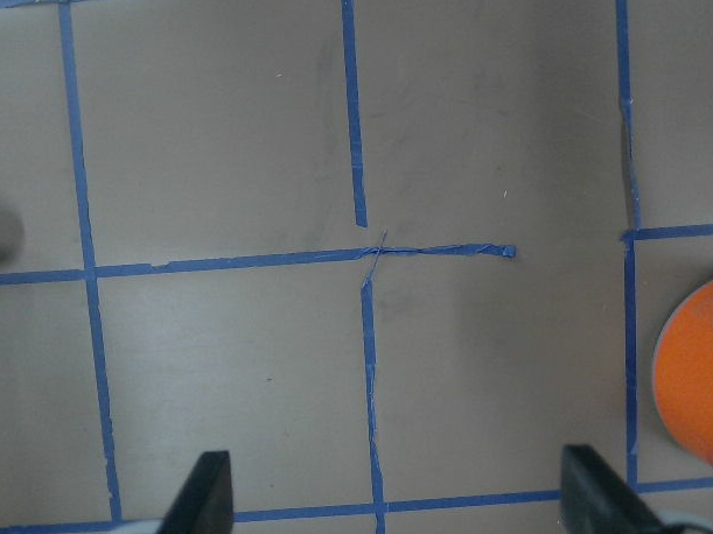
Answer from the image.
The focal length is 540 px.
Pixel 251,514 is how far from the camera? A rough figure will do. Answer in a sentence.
Pixel 251,514 sits about 50 cm away.
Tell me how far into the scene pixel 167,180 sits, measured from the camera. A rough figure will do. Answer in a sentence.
I'd say 47 cm.
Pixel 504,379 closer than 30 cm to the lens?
no
